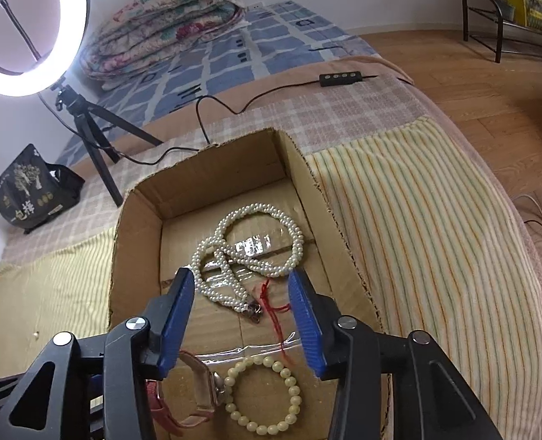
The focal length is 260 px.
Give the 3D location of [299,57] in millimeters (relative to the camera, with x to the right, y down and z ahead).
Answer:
(73, -352, 482)

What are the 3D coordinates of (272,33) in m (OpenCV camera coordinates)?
(0.021, -0.589, 0.663)

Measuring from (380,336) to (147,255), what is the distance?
22.3 cm

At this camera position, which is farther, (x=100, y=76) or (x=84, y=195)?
(x=100, y=76)

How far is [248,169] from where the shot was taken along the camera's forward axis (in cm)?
25.1

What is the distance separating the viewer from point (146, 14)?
644 millimetres

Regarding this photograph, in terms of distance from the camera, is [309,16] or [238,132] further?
[309,16]

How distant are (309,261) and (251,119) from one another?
24.1 centimetres

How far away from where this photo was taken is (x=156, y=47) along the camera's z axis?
782 mm

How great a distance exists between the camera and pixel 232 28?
80.6 centimetres

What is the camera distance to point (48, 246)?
339 mm

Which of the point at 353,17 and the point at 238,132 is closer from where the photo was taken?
the point at 238,132

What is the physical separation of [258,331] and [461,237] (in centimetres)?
18.9

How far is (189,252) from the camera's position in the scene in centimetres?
24.5

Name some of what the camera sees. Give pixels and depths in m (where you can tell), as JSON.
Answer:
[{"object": "black bag", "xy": [34, 189], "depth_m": 0.341}, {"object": "tripod", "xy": [17, 18]}, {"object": "red cord", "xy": [273, 316]}, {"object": "open cardboard box", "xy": [230, 164], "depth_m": 0.244}, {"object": "cream bead bracelet", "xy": [268, 398]}, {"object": "red-strap watch", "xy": [188, 398], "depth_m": 0.165}]

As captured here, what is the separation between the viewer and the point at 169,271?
23.8 centimetres

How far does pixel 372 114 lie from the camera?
0.970 ft

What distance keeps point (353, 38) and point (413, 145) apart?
17.26 inches
